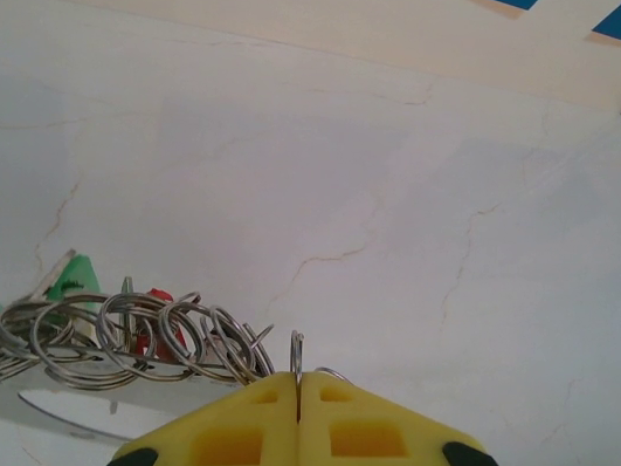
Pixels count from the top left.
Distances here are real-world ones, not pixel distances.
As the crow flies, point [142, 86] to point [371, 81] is 11.4 inches.
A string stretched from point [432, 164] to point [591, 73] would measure 14.6 inches.
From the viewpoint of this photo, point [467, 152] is 24.0 inches away.
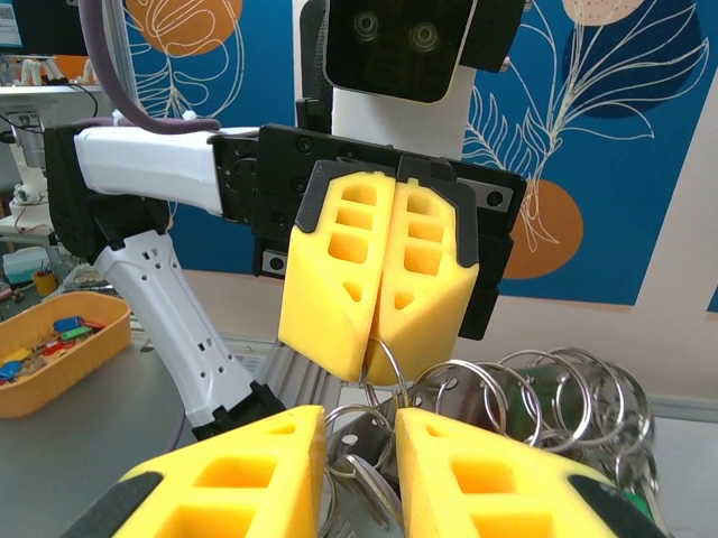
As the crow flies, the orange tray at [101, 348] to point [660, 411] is 34.6 inches.
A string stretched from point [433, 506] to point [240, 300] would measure 29.2 inches.
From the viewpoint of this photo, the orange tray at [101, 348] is 27.1 inches away.
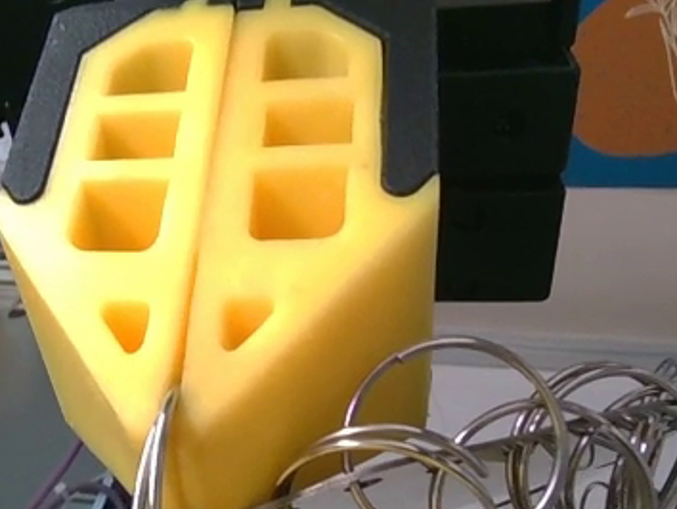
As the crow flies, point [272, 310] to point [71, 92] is 1.7 inches.
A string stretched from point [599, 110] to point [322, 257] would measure 25.1 inches.
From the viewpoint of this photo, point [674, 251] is 29.1 inches away.
